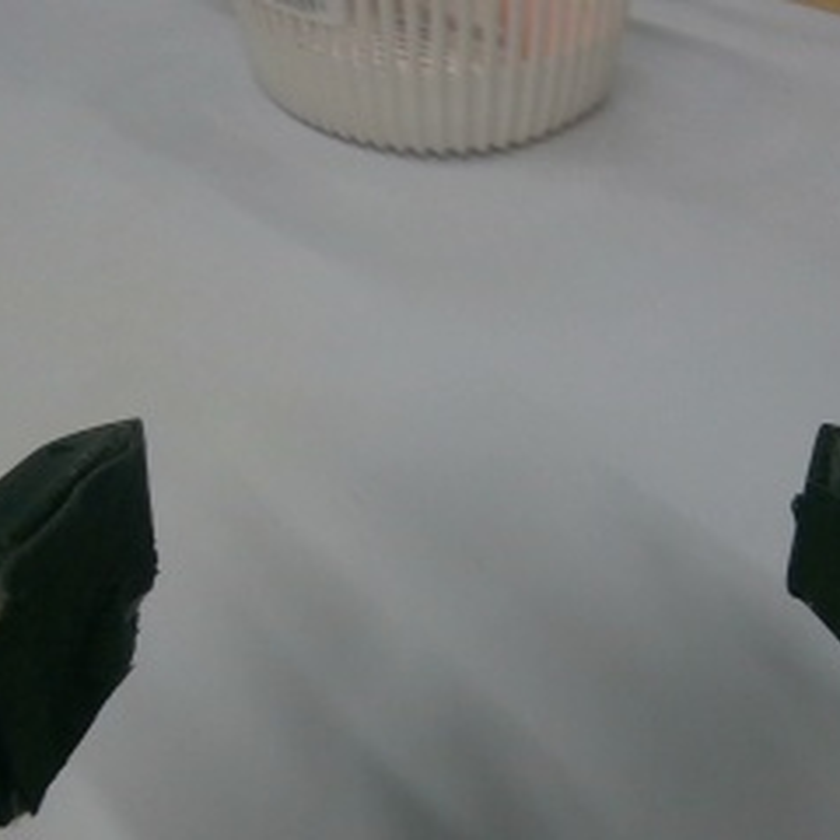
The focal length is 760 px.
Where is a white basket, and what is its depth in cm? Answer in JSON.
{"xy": [439, 78], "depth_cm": 24.0}
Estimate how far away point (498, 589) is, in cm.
15.9
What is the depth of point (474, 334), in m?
0.208
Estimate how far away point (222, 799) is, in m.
0.135
